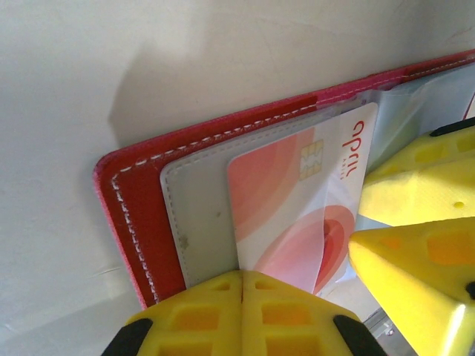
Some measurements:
lateral correction for the pink-white card at <282, 200> = right
tool-frame up/down offset to the pink-white card at <282, 200> = up: 0.028 metres
viewer distance to the pink-white card at <282, 200> = 0.086 metres
